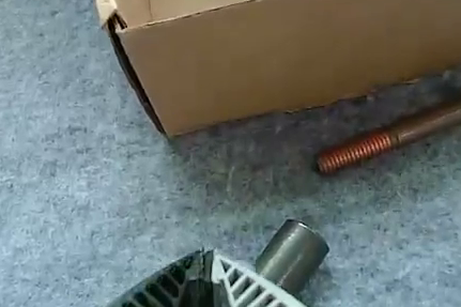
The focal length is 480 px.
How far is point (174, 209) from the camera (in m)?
0.182
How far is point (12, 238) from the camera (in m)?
0.187
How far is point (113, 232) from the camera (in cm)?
18.1
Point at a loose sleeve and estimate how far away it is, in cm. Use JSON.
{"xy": [293, 254], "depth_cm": 15.3}
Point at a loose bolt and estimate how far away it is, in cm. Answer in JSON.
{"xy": [417, 127], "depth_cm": 17.2}
